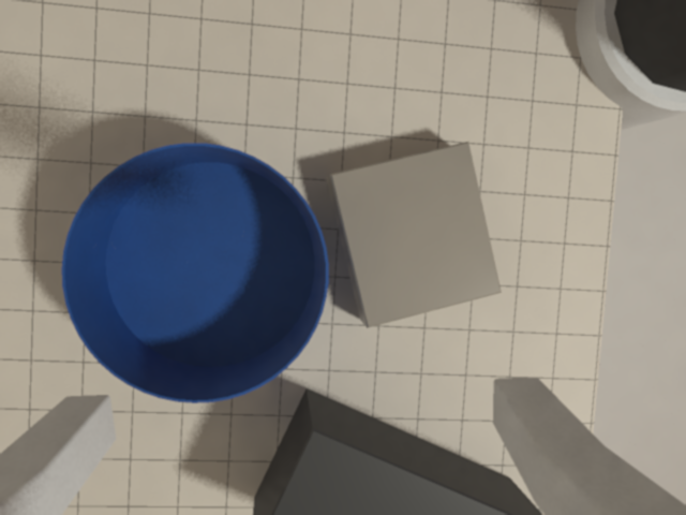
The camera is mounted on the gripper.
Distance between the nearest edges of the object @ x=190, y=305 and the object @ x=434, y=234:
0.011 meters
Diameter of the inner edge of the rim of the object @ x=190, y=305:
0.098 meters
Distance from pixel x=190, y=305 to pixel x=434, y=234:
0.116 meters
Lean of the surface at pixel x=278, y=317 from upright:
90 deg
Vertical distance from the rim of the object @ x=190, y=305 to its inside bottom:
0.044 meters
